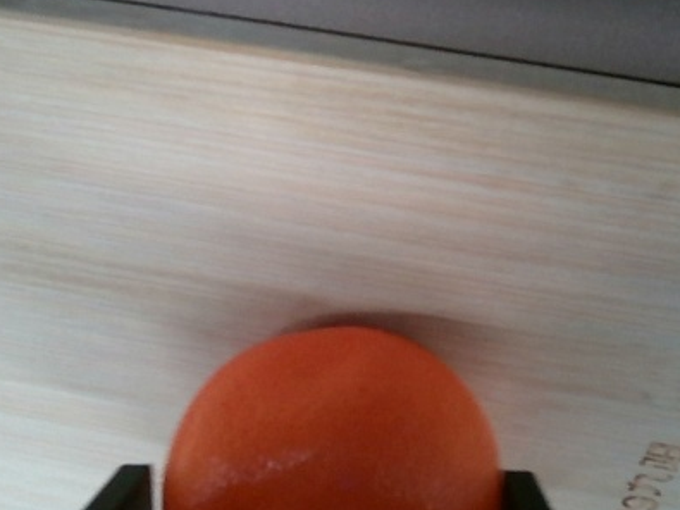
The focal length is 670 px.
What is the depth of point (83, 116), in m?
0.135
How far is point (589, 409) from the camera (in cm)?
16.2
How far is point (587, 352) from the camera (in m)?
0.152
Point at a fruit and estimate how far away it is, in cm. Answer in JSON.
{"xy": [334, 472], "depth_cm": 12.0}
